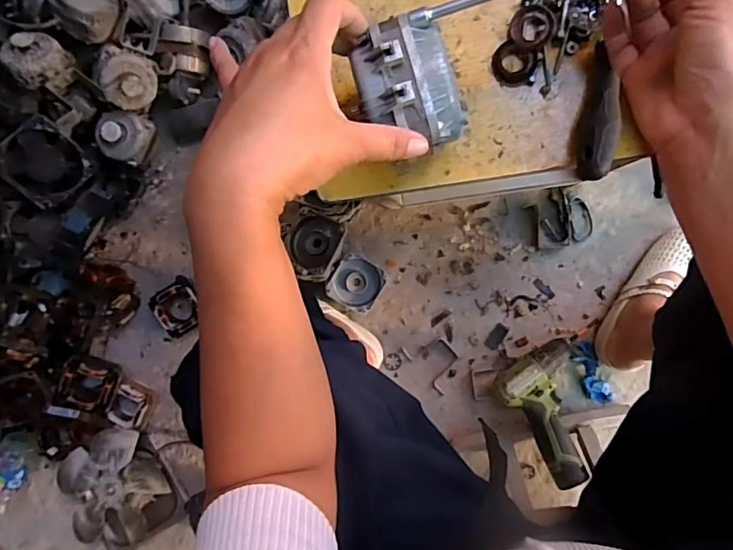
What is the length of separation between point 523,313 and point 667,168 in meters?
0.548

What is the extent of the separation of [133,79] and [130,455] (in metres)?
0.596

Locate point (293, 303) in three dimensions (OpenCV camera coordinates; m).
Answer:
(-0.042, 0.017, 0.298)

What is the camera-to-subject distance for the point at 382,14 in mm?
398

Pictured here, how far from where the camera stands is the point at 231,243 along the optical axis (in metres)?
0.257

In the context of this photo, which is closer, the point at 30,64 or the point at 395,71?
the point at 395,71

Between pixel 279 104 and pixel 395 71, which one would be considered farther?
pixel 395 71

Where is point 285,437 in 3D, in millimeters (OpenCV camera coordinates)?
(-49, 99, 313)

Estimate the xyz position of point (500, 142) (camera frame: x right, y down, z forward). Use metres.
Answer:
(0.106, -0.104, 0.393)

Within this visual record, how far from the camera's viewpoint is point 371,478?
403 mm

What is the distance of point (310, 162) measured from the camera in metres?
0.269

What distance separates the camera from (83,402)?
854mm

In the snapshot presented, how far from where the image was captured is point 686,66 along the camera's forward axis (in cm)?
26.5

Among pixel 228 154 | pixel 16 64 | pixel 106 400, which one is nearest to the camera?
pixel 228 154

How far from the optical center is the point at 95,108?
837 mm

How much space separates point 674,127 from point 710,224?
59 millimetres

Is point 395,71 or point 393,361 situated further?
point 393,361

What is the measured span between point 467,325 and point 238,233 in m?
0.635

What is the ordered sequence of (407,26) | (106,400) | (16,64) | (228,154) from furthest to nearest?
(106,400) → (16,64) → (407,26) → (228,154)

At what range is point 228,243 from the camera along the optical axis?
0.258m

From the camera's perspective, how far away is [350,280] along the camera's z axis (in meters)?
0.842

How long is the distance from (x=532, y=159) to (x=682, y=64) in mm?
133

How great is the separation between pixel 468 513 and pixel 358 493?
0.143 metres
